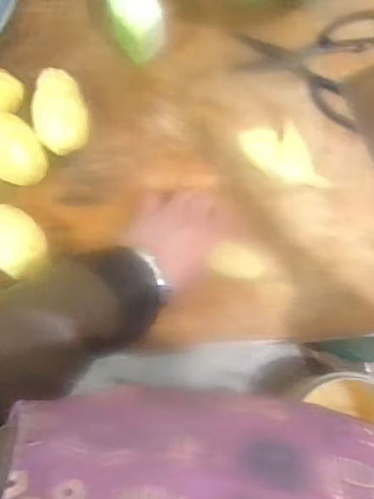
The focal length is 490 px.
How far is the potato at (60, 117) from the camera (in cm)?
50.6
